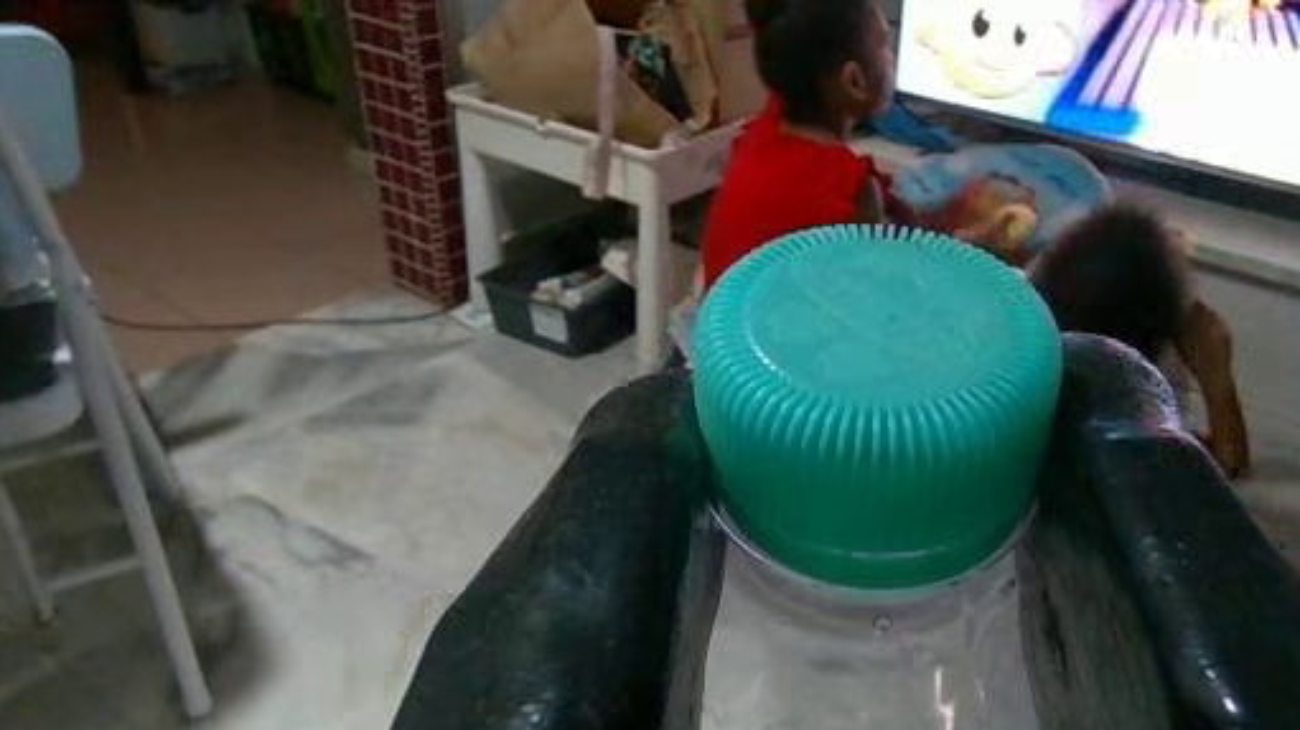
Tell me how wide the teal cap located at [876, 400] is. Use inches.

1.1 inches.

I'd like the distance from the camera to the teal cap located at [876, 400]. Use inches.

2.9 inches.

